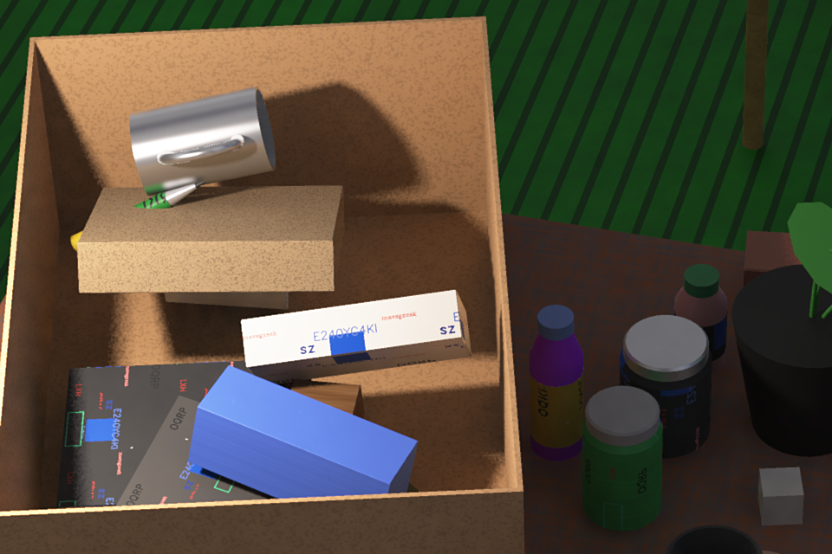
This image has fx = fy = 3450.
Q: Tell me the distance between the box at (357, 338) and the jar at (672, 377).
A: 27 centimetres
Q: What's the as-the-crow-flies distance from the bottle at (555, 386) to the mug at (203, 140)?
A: 37 centimetres
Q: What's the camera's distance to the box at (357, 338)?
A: 277 centimetres
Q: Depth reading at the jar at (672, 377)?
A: 285 centimetres
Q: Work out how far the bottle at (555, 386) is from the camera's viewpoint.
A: 286 centimetres
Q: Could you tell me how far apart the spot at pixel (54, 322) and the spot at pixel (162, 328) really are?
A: 10 centimetres
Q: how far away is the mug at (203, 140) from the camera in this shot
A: 292 centimetres
